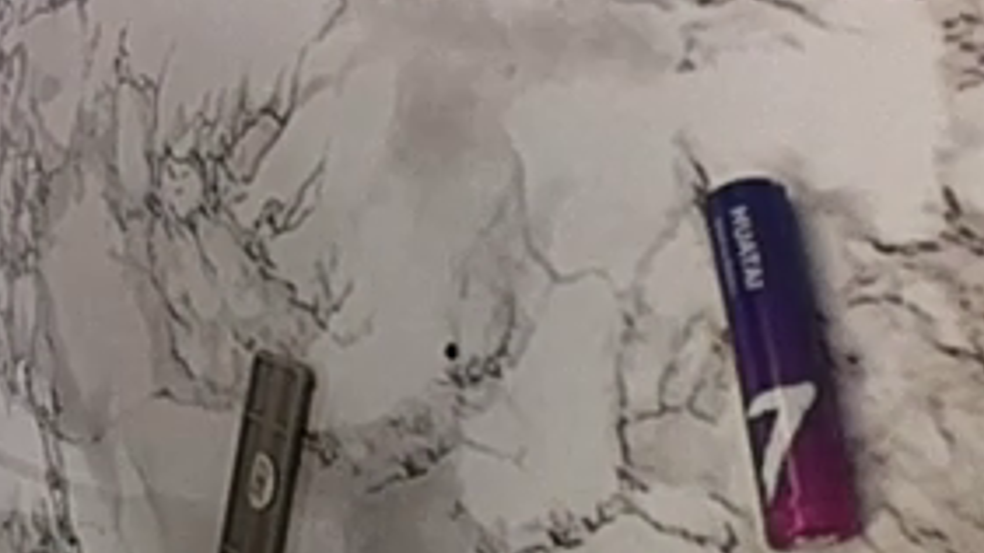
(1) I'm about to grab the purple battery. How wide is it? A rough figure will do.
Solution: 10 mm.
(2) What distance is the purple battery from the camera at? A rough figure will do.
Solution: 124 mm.
